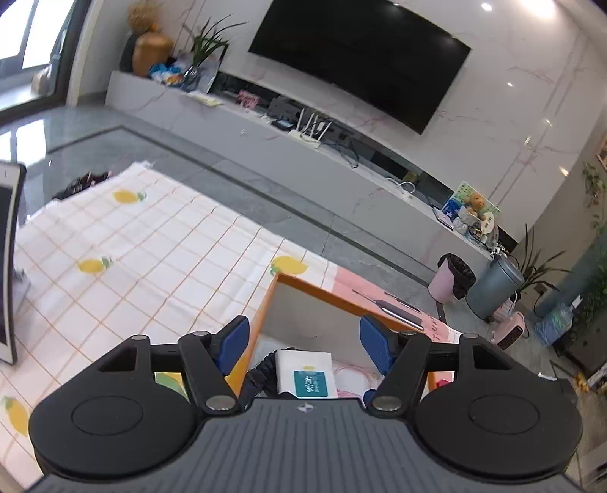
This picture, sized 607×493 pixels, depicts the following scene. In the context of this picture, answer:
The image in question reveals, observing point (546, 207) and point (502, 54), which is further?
point (546, 207)

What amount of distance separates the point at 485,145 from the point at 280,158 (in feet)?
4.350

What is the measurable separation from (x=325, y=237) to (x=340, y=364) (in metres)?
1.111

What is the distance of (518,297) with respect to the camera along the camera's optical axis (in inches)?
65.96

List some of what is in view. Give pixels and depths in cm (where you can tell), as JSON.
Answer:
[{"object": "tissue pack", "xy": [305, 370], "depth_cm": 29.4}, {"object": "white-framed screen", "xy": [8, 266]}, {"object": "grey bin", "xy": [493, 288], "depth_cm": 149.1}, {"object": "pink bin", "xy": [448, 278], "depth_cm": 138.8}, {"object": "lemon-print checked cloth", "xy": [133, 246], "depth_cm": 36.9}, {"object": "TV cabinet", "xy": [303, 152], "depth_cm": 155.1}]

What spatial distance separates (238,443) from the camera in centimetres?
4.4

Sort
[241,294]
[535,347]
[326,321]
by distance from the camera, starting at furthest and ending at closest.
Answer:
[535,347] → [241,294] → [326,321]

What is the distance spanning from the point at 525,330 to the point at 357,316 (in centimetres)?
242.7

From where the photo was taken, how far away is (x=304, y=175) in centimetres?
161.9

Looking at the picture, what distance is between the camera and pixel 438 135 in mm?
1528

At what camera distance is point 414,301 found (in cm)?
138.0

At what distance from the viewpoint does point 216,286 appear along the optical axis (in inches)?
15.46

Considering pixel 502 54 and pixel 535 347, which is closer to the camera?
pixel 502 54

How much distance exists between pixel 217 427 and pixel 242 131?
1718 mm

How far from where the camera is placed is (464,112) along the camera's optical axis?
4.594 feet

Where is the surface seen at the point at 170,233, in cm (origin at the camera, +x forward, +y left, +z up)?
(42.7, 21.8, 3.2)

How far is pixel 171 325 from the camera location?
315 mm

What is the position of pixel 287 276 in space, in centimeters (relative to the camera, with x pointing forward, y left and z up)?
(31.0, 1.8, -2.6)
